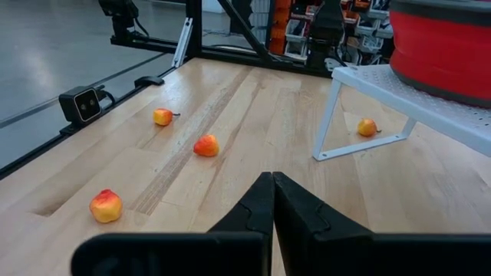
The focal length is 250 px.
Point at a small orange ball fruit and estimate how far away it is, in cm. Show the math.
Position in the image: (207, 148)
Edge pixels: (194, 145), (219, 145)
Size in pixels = 219 - 194 = 25 px
Real size ≈ 3.4 cm
Distance = focal length * real size / size in pixels = 250 * 3.4 / 25 = 34.0 cm
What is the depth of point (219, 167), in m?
0.336
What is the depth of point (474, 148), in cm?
18.9
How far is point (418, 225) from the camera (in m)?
0.282
